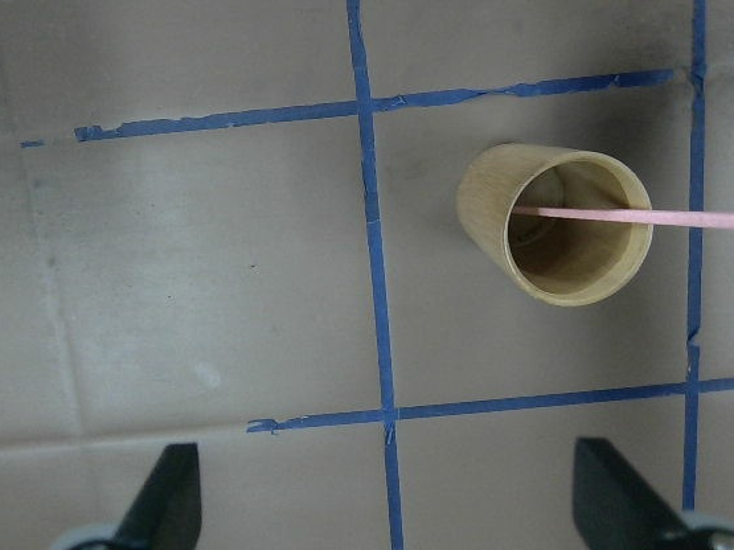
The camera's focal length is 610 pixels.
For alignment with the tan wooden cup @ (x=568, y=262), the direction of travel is right.
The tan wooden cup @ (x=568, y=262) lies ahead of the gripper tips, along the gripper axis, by 227 millimetres.
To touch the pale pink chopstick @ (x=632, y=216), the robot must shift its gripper 146 millimetres right, 52 millimetres up and 172 millimetres forward.
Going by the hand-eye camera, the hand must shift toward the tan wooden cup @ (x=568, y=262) up.
